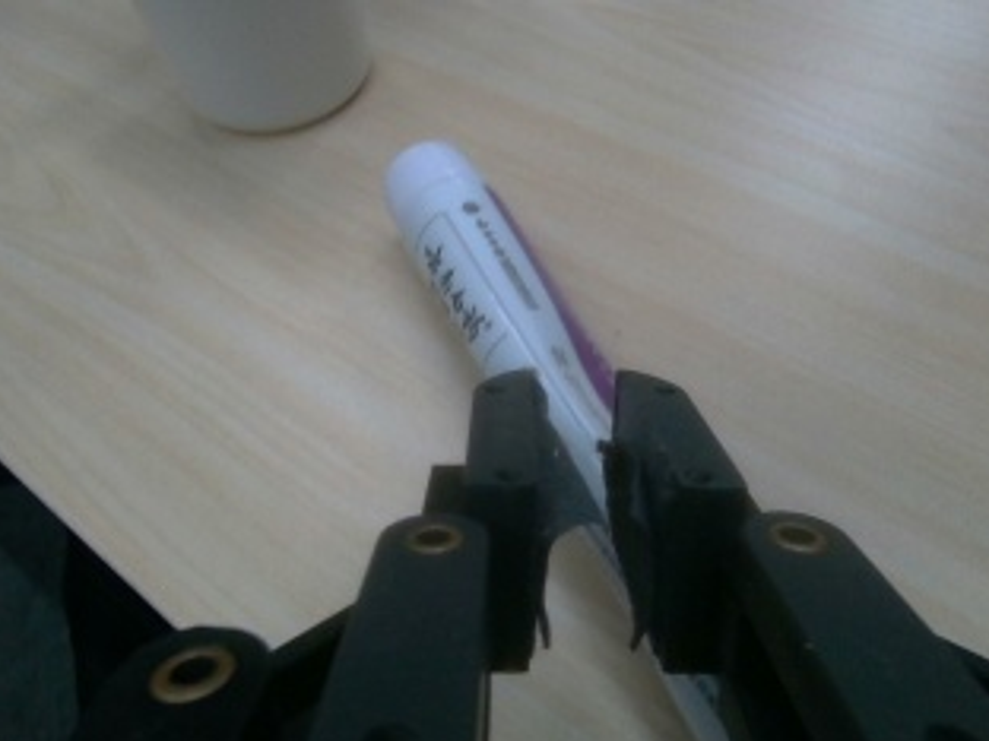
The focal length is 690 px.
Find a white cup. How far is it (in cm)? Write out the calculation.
Position in the image: (271, 55)
Opposite edges: (172, 66), (369, 66)
Apparent size = 369 - 172 = 197 px
True size ≈ 6.5 cm
Distance = focal length × true size / apparent size = 690 × 6.5 / 197 = 22.8 cm
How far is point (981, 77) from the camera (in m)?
0.23
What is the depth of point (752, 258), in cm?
19.8
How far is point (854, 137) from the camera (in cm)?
22.1
